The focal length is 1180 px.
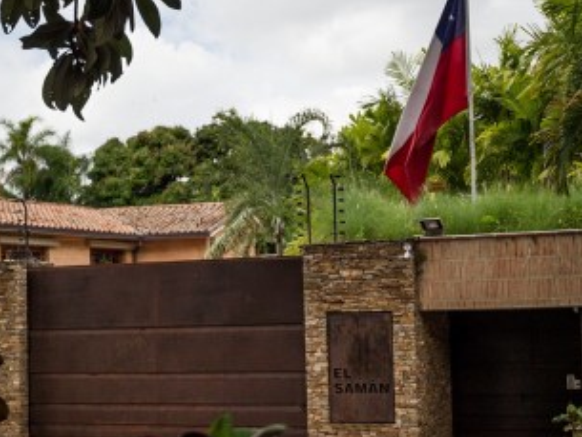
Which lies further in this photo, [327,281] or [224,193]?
[224,193]

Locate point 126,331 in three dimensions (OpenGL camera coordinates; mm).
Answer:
(-2042, -1401, -14585)

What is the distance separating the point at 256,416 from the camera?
14.0 meters

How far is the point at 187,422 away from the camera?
14.3 meters

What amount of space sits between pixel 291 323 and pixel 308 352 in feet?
1.66

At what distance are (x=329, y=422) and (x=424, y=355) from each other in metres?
1.31

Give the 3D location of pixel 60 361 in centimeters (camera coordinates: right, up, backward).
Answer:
(-294, -182, -1487)

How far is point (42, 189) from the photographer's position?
1629 inches

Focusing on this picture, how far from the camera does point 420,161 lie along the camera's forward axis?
14.7 m

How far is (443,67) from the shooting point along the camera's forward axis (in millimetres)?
15128

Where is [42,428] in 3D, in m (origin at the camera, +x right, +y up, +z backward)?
(-3.18, -2.69, -14.99)

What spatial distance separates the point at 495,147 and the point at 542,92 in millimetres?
2494

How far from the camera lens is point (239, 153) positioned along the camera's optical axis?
101 ft

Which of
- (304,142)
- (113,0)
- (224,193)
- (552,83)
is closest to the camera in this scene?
(113,0)

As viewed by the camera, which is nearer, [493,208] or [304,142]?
[493,208]

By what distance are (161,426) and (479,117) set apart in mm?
15354

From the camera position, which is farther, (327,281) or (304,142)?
(304,142)

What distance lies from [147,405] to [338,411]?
2.60 m

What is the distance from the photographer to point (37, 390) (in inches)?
590

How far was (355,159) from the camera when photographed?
27415mm

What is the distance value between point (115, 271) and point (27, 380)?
73.0 inches

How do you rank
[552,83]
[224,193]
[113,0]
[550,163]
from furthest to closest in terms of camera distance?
[224,193]
[552,83]
[550,163]
[113,0]

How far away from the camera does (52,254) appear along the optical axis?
109 ft
